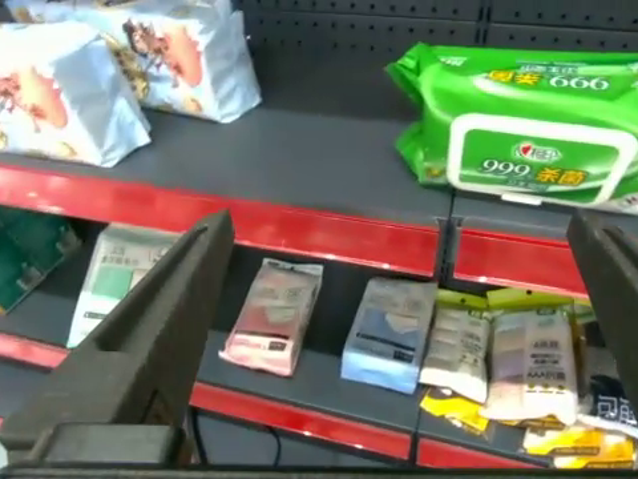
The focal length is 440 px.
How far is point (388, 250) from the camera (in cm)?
35.1
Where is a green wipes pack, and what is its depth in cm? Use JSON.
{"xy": [566, 120], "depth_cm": 27.5}
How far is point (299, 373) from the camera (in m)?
0.70
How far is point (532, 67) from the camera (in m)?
0.30
